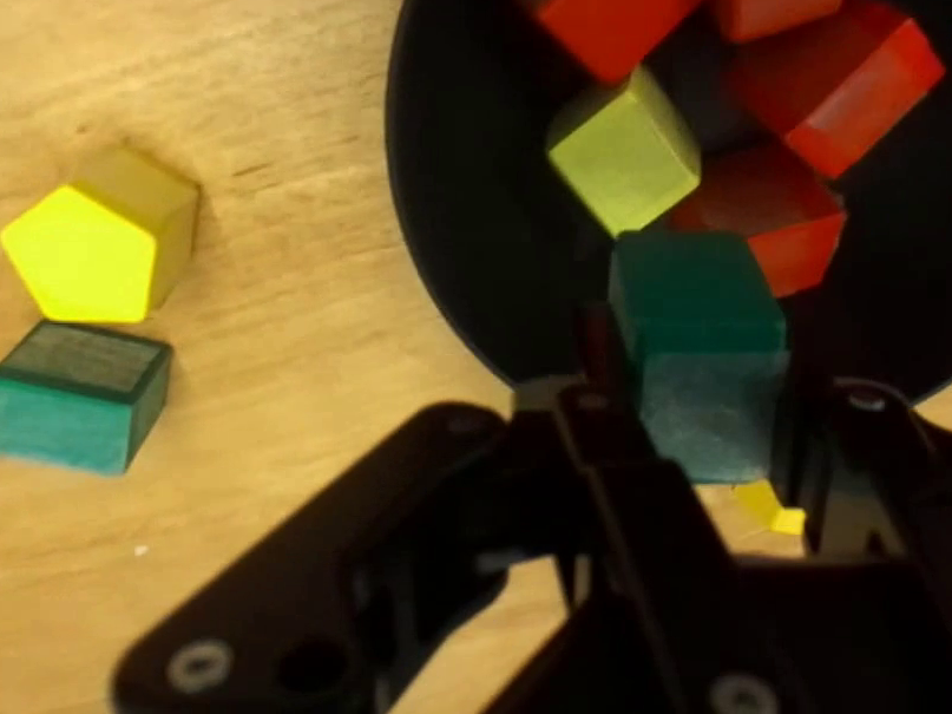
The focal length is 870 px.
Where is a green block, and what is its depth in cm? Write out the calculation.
Pixel: (701, 295)
Opposite edges: (678, 233), (741, 484)
Size in pixels = √((741 − 678)² + (484 − 233)²) = 259 px
Actual size ≈ 4.9 cm
Distance = focal length × actual size / size in pixels = 870 × 4.9 / 259 = 16.5 cm
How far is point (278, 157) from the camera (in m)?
0.256
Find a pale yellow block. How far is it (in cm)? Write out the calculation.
Pixel: (626, 154)
Opposite edges: (585, 96), (666, 210)
Size in pixels = √((666 − 585)² + (210 − 96)²) = 140 px
Actual size ≈ 3.7 cm
Distance = focal length × actual size / size in pixels = 870 × 3.7 / 140 = 23.0 cm
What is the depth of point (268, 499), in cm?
31.1
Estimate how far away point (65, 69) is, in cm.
24.2
